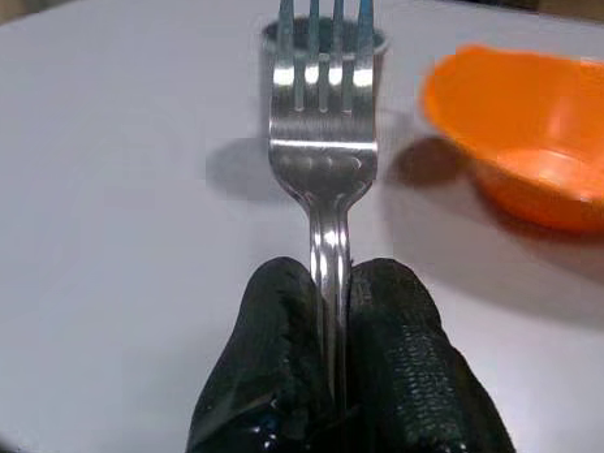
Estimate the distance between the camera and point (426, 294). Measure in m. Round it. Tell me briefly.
Close to 0.08 metres.
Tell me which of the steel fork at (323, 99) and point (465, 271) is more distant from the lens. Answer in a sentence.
Point (465, 271) sits farther back.
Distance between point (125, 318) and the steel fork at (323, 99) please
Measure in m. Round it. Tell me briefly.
About 0.15 metres apart.
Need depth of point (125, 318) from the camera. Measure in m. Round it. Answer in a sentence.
It's roughly 0.23 metres from the lens.
